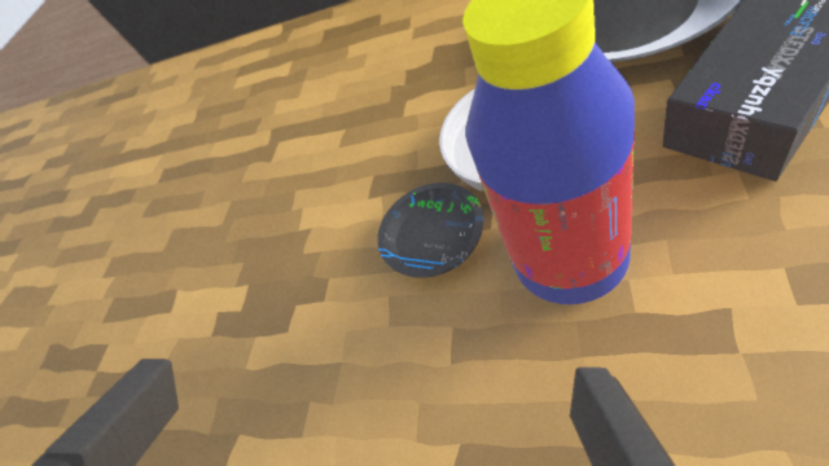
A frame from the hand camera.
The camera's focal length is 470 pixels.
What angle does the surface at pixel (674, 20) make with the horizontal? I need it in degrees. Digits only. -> 1
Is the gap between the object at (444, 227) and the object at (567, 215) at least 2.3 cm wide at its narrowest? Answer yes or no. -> No.
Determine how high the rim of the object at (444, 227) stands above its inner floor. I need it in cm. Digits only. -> 0.7
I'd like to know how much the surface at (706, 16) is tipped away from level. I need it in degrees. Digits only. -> 31
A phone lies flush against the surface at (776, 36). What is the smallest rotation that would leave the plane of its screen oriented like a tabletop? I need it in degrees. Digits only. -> 0
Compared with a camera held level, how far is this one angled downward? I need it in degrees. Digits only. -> 51
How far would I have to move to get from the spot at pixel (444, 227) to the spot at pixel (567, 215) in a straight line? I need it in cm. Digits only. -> 9.7
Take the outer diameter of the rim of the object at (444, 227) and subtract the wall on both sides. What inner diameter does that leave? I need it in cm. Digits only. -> 4.7
